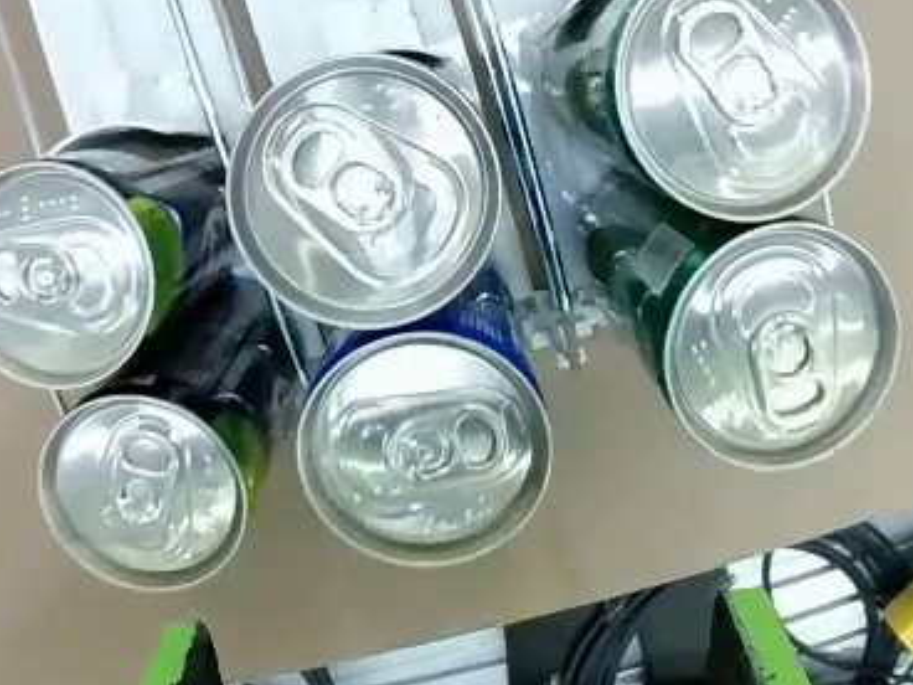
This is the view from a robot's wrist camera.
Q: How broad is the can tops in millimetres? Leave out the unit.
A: 50
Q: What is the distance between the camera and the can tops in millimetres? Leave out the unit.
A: 162
